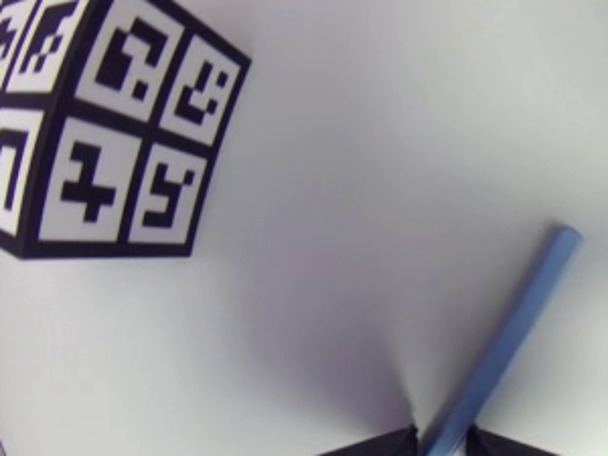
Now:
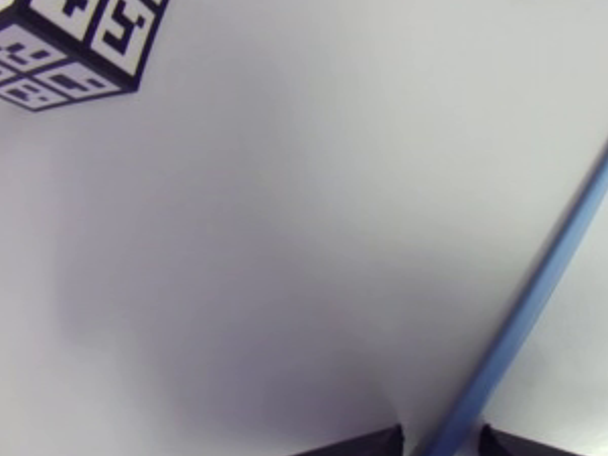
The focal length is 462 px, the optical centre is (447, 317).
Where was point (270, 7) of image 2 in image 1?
[347, 201]
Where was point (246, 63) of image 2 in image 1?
[315, 277]
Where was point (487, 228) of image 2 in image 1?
out of view
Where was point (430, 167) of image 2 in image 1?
hidden
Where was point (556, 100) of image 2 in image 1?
out of view
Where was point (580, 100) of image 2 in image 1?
out of view
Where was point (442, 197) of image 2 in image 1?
out of view
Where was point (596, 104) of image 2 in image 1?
out of view
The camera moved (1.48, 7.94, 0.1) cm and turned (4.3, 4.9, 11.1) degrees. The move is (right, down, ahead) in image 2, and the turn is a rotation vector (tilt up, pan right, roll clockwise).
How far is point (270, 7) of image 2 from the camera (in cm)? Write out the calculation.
Match in image 1: (347, 201)
Lens distortion: too large to triangulate
Depth: about 10.9 cm
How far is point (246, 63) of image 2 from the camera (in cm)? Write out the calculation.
Match in image 1: (315, 277)
Lens distortion: too large to triangulate
Depth: about 11.0 cm
